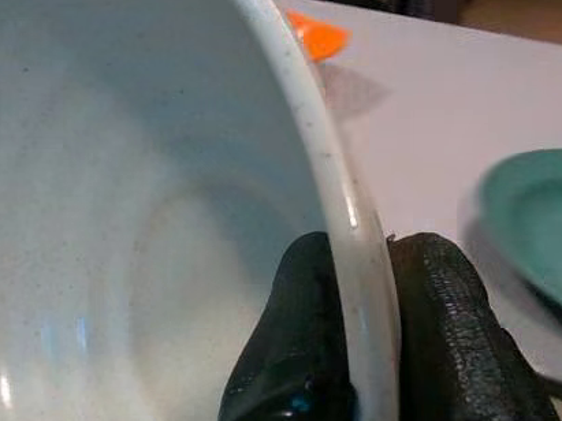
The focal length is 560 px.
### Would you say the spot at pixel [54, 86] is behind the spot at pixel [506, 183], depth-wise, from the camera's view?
no

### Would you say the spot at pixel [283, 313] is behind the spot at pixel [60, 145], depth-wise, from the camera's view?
no

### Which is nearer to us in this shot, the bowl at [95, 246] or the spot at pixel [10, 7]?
the spot at pixel [10, 7]

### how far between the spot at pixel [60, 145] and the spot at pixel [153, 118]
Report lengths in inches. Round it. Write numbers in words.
one inch

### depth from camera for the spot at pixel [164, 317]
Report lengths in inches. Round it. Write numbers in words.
six inches

